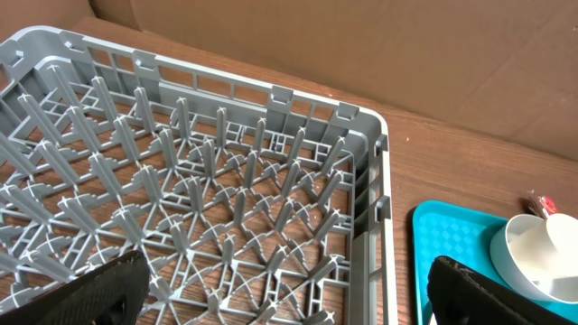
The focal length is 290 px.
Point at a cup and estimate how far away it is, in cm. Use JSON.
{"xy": [545, 247], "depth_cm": 36.8}
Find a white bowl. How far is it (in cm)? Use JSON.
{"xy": [554, 290], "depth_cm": 39.5}
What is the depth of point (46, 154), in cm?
32.6
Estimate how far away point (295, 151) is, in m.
0.414
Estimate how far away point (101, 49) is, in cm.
39.2
